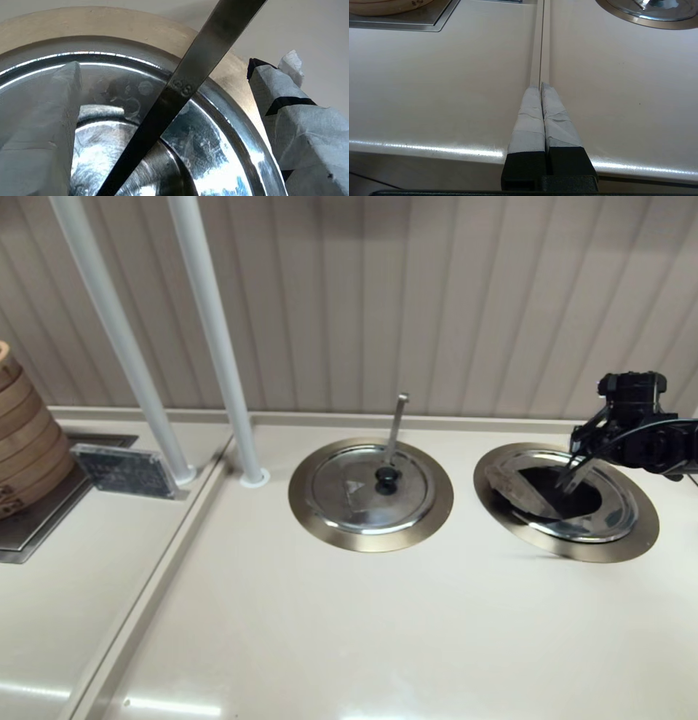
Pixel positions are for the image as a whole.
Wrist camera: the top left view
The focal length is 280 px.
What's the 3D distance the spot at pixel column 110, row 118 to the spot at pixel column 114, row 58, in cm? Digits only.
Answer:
4.0
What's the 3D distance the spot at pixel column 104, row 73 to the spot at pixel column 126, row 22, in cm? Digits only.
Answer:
3.9
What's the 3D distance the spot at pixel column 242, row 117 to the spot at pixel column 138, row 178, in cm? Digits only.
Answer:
7.6
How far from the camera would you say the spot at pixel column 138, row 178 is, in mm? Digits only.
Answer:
172
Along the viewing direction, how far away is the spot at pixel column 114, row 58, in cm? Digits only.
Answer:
18.5
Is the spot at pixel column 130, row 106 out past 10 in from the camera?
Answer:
No
